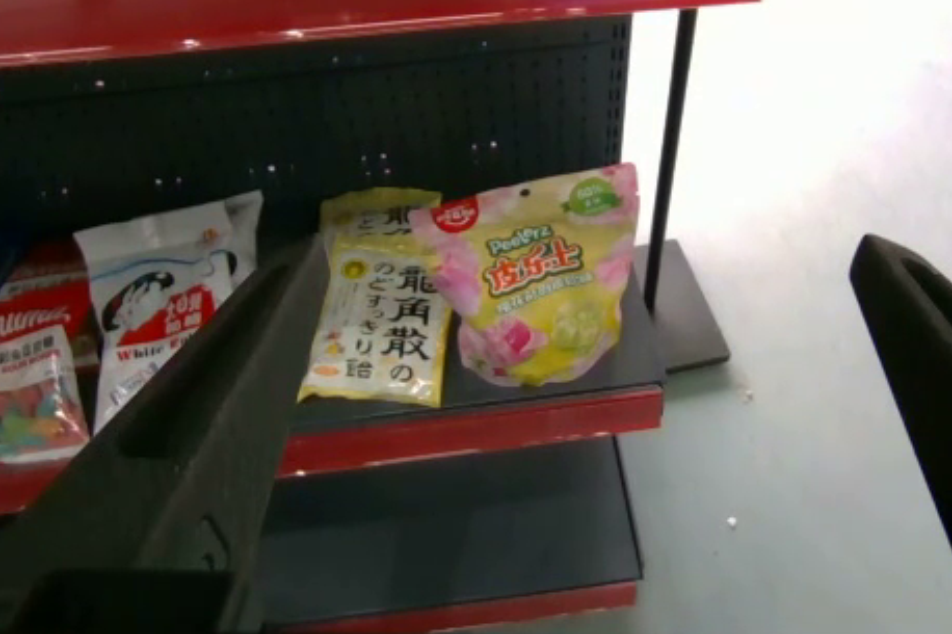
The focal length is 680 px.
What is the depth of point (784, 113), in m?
1.607
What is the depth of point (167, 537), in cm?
7.1
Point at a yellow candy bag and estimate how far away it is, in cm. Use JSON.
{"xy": [529, 242], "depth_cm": 53.1}
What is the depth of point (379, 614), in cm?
89.1
